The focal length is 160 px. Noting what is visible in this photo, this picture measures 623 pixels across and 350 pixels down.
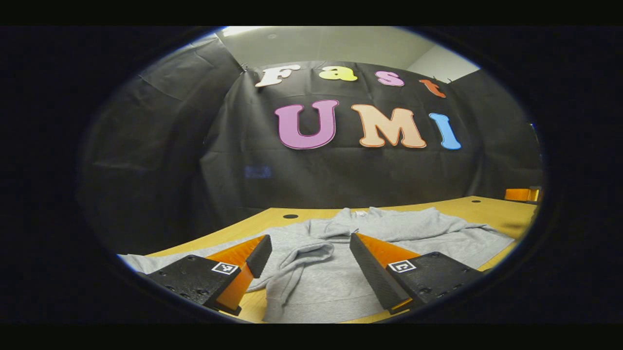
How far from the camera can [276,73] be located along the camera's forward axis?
0.679 metres

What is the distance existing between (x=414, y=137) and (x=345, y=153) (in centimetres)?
35.2

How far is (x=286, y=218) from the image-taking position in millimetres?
516

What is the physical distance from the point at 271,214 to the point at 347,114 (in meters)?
0.579

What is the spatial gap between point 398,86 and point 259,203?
40.56 inches

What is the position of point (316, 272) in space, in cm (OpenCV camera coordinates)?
(0.6, 14.4, 17.4)

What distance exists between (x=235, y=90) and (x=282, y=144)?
0.513m

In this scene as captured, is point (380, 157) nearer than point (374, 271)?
No

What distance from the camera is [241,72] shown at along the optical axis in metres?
0.702

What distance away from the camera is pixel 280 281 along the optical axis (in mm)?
147

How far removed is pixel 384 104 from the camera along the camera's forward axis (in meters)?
0.625

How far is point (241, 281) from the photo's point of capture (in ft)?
0.218

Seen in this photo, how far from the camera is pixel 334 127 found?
2.096 ft

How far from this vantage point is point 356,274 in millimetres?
161

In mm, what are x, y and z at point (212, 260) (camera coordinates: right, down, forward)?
(-61, 58, 69)

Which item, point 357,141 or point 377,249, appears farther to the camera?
point 357,141

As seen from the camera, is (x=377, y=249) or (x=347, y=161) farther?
(x=347, y=161)
